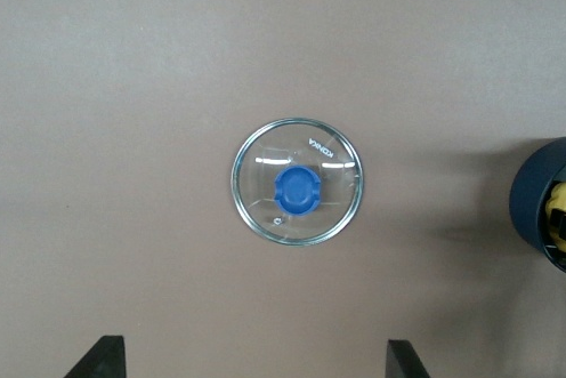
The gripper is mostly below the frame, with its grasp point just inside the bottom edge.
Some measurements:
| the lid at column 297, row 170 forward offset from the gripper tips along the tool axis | 37 cm |
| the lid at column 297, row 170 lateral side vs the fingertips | Right |
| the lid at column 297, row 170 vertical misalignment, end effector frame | 6 cm up |
